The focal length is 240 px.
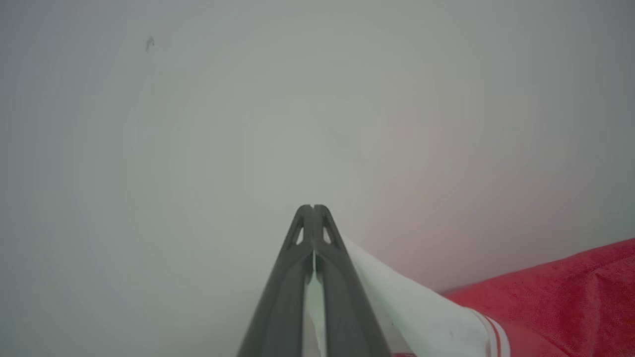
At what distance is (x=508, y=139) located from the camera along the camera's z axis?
0.206 m

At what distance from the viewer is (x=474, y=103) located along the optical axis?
0.623ft

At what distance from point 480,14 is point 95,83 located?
272 millimetres

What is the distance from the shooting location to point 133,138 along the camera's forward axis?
0.607ft

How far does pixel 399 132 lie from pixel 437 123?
0.032 m

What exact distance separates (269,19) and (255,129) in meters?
0.073

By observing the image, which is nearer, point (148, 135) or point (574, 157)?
point (148, 135)

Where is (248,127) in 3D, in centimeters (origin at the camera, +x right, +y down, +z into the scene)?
(-5.2, -4.7, 18.4)

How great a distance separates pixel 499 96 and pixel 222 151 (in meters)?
0.229

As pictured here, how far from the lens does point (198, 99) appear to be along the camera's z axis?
17.1 cm

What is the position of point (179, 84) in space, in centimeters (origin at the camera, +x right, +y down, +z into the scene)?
(-9.5, -7.3, 16.6)

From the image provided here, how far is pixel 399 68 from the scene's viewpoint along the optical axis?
0.174 metres

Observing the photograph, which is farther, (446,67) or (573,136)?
(573,136)

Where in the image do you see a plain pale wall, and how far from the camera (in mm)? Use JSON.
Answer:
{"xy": [248, 124], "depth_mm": 183}

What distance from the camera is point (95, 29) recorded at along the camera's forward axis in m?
0.146

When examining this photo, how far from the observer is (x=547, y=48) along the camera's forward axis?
17.6 centimetres

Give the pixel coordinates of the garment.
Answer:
[555, 297]

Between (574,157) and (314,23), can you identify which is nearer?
(314,23)

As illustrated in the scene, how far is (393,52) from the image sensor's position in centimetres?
16.9
